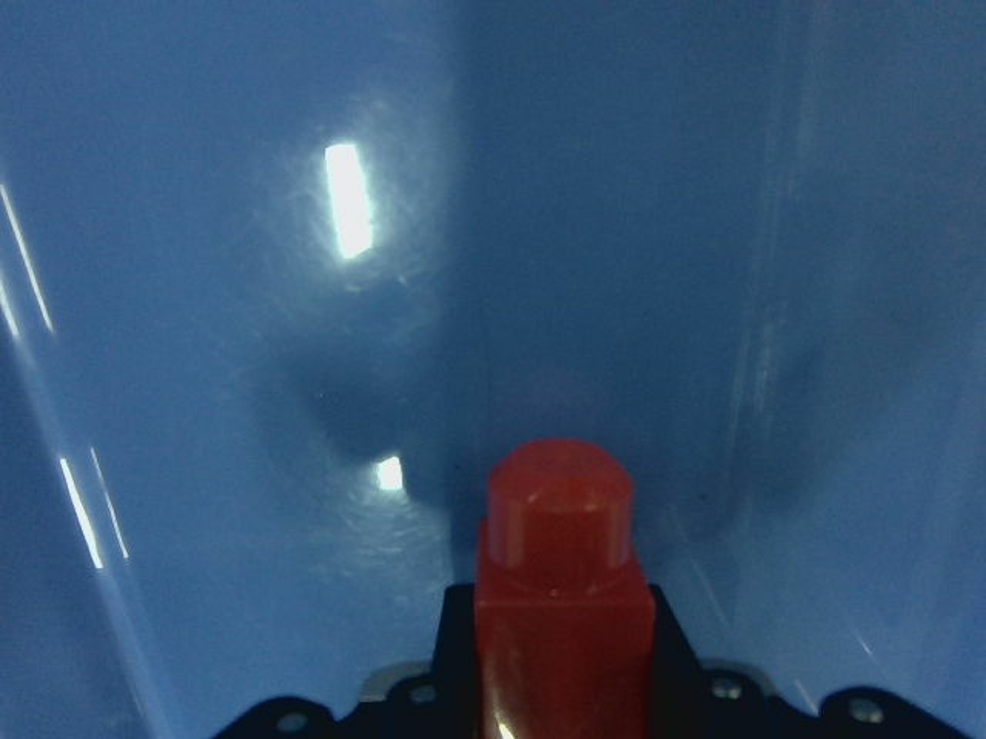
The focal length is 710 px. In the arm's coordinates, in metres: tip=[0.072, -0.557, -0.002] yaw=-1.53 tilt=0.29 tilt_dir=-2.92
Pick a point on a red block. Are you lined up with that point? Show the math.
Red block: pixel (556, 573)
Where the gripper would land: (550, 615)
Error right in the picture ≈ -0.002 m
Error up in the picture ≈ 0.037 m
Picture right, in the arm's axes = (cos(yaw), sin(yaw)) = (cos(-1.53), sin(-1.53)) = (0.041, -0.999)
Picture up, in the arm's axes = (-sin(yaw), cos(yaw)) = (0.999, 0.041)
Move = error right * picture right + error up * picture up = -0.002 * (0.041, -0.999) + 0.037 * (0.999, 0.041) = (0.037, 0.004) m
New position = tip + move = (0.072, -0.557) + (0.037, 0.004) = (0.109, -0.553) m
Distance to move = sqrt(0.037^2 + 0.004^2) = 0.037 m
Lined up (within 0.02 m)? 0.037 >= 0.02, so no
